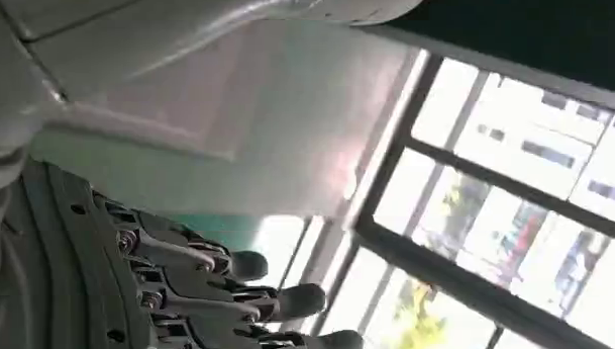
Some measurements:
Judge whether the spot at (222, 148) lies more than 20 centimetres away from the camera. Yes.
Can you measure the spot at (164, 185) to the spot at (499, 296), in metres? 2.17 metres.
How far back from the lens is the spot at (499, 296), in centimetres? 215 centimetres.
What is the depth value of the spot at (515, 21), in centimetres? 28 centimetres.
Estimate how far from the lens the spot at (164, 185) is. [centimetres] 37 centimetres.
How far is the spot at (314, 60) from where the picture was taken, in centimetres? 47 centimetres.
